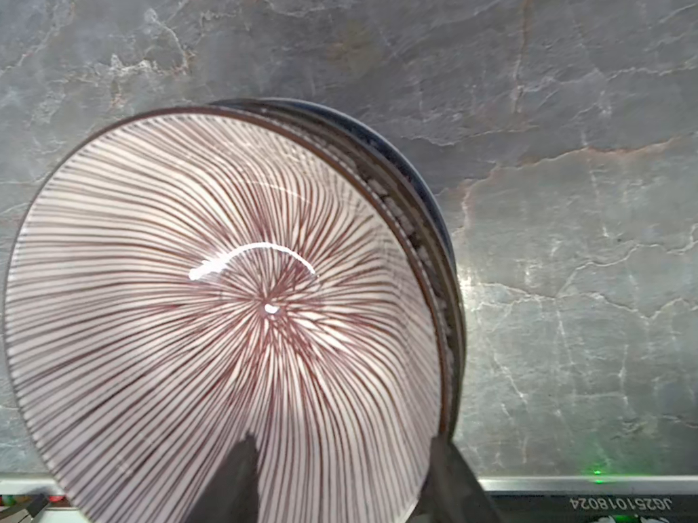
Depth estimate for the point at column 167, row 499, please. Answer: about 139 mm
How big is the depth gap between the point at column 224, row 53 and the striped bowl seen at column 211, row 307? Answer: about 34 mm
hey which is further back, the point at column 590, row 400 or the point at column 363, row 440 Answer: the point at column 590, row 400
